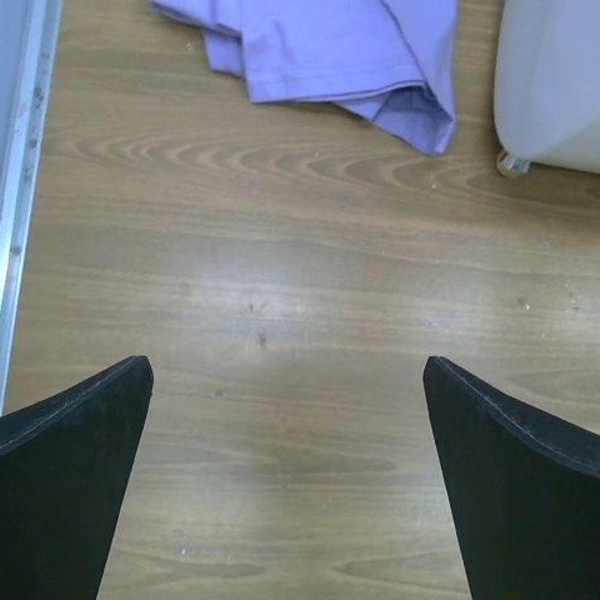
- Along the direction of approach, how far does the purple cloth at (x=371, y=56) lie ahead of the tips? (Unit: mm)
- 265 mm forward.
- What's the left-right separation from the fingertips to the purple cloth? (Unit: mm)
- That's 51 mm to the right.
